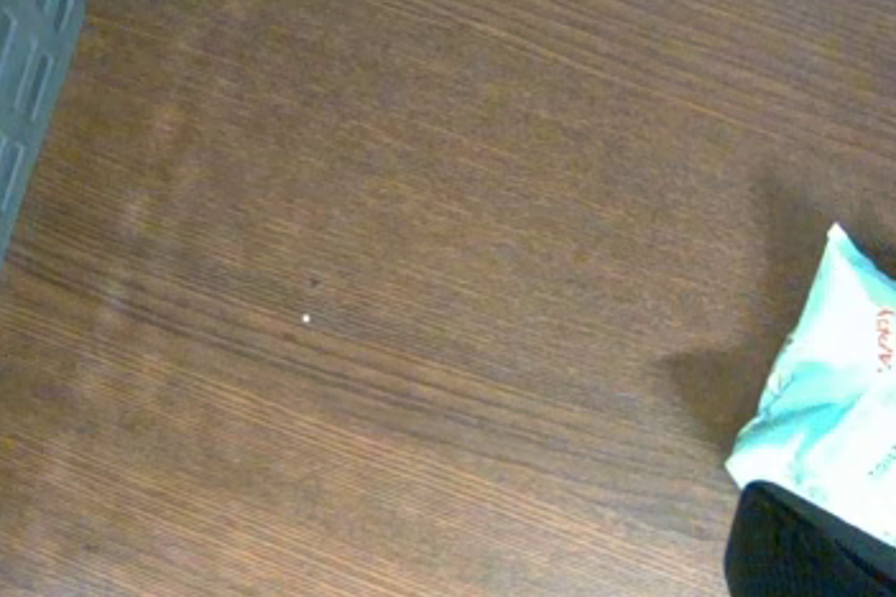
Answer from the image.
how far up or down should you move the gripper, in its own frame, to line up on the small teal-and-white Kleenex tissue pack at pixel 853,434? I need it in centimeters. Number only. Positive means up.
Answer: -12.5
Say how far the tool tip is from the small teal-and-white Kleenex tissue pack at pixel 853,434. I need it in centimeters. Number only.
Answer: 28.7
